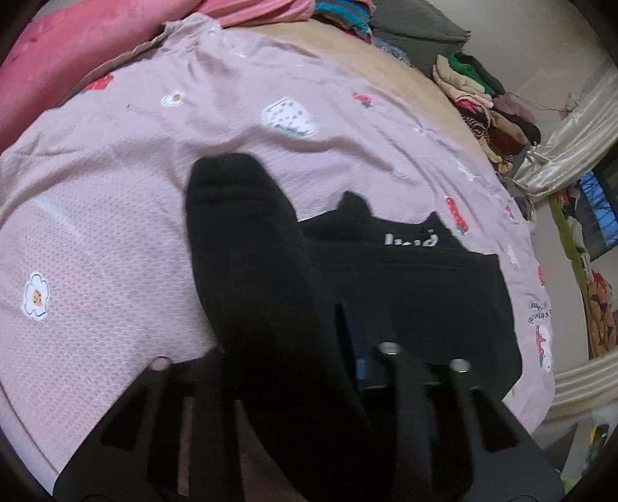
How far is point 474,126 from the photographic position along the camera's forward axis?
3.843ft

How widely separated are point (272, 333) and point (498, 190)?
802 millimetres

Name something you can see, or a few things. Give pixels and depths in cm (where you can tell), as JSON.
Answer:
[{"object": "pink flowered bedsheet", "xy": [116, 216], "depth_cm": 12.4}, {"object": "pink blanket", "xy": [77, 58]}, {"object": "small black garment", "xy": [406, 286], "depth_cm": 18.6}]

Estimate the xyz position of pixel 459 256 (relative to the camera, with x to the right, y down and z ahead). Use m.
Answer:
(0.174, 0.012, 0.236)

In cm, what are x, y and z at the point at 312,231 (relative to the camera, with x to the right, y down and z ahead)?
(0.3, -1.0, 17.3)

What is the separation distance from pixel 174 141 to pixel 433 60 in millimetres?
2058

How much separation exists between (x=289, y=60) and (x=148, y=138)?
1.131ft

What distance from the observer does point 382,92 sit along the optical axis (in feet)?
1.436

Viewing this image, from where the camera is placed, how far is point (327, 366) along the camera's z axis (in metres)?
0.076

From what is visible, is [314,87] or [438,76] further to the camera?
[438,76]

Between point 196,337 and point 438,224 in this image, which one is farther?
point 438,224

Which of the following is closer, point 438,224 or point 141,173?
point 141,173

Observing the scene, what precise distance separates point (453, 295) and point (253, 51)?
498mm

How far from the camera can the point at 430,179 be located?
0.329m

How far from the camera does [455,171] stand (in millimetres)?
422

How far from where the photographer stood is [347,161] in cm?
24.0

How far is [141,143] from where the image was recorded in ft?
0.451

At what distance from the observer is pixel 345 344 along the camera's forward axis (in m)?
0.085
